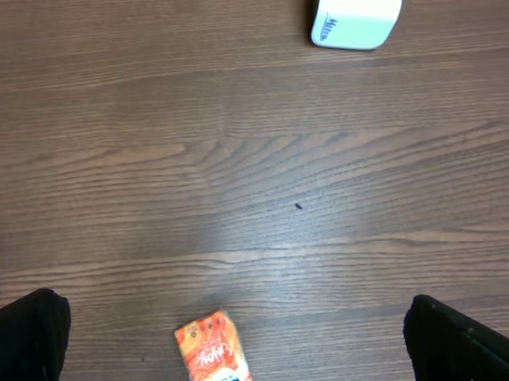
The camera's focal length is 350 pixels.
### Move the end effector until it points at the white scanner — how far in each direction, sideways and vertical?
13.5 centimetres right, 7.4 centimetres up

